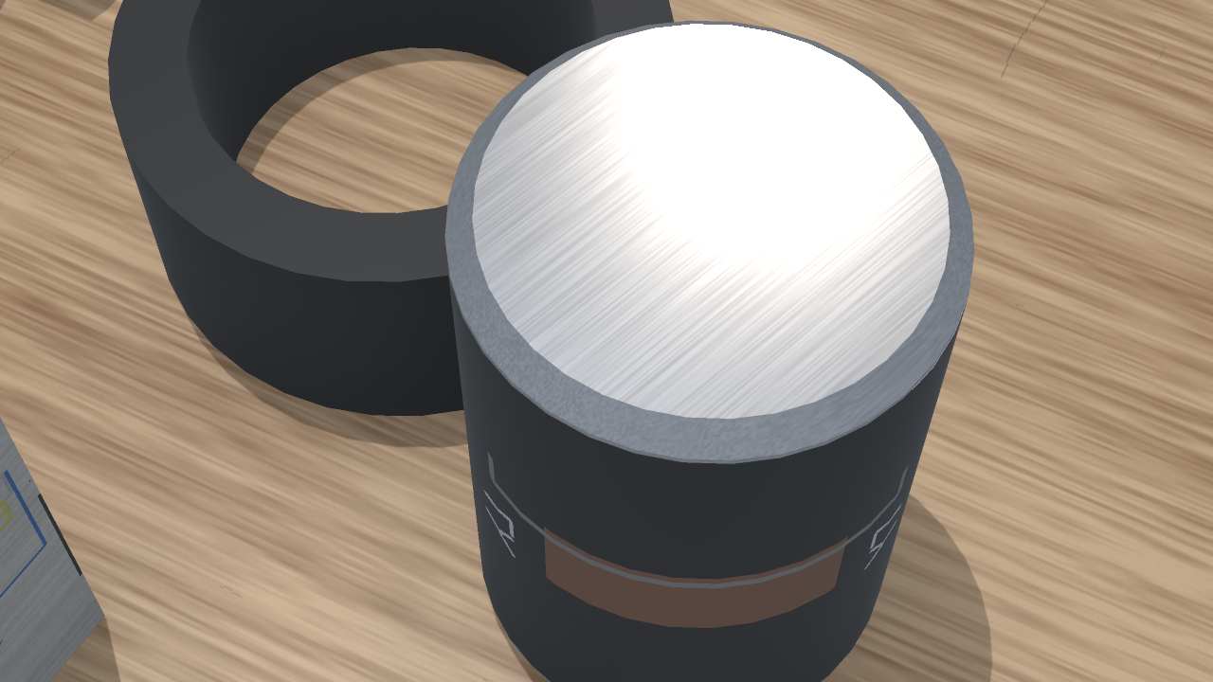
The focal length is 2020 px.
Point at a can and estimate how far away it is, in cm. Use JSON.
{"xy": [699, 349], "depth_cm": 26.7}
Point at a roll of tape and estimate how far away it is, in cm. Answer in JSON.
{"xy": [283, 254], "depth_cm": 34.9}
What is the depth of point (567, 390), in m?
0.266
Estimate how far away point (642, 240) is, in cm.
27.6
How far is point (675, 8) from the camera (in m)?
0.439
